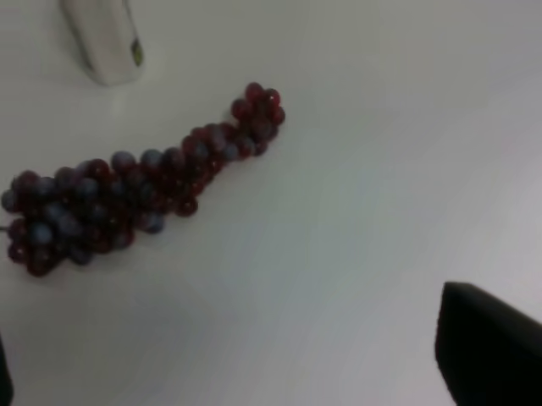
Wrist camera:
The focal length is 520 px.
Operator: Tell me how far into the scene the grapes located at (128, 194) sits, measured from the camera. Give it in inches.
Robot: Around 15.9 in.
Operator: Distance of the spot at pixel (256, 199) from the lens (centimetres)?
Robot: Around 45.3 cm.
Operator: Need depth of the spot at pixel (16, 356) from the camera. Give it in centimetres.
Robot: Around 38.1 cm.
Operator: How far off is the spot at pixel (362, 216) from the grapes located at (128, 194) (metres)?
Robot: Around 0.194 m.
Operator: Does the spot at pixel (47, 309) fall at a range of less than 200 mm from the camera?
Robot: No.
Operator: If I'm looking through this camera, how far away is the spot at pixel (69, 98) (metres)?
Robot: Around 0.502 m.
